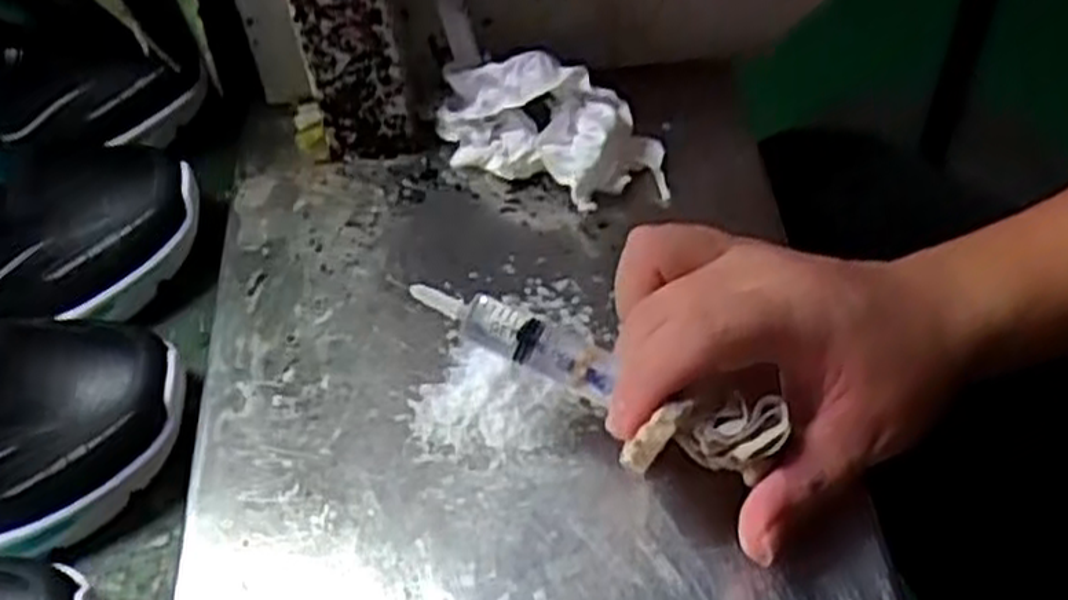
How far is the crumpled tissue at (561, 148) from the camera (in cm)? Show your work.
Opposite edges: (436, 113), (670, 195)
Real size ≈ 10.6 cm
Apparent size = √((670 - 436)² + (195 - 113)²) = 248 px
Focal length ≈ 1040 px
Distance from the camera = focal length × real size / apparent size = 1040 × 10.6 / 248 = 44.5 cm
